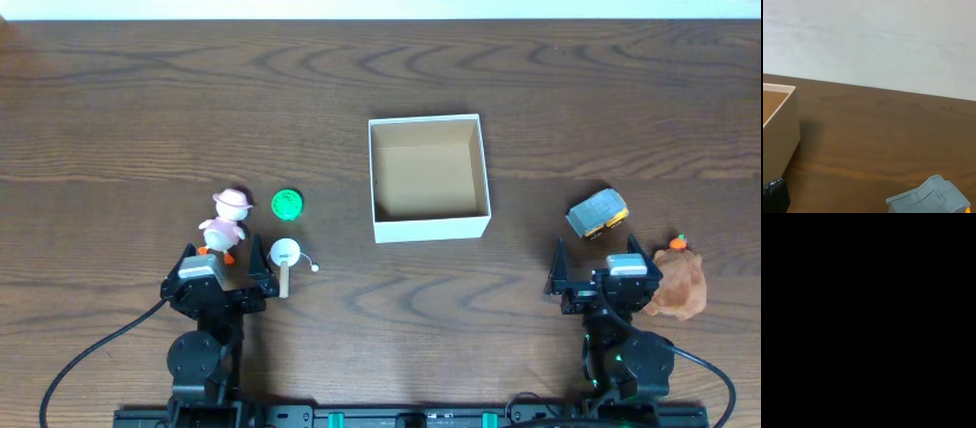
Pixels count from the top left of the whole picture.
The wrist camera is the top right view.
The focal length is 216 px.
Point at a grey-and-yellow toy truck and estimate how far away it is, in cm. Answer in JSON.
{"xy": [932, 209], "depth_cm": 21.4}
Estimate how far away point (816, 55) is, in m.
0.563
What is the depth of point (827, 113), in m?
0.471
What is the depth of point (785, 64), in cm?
57.6
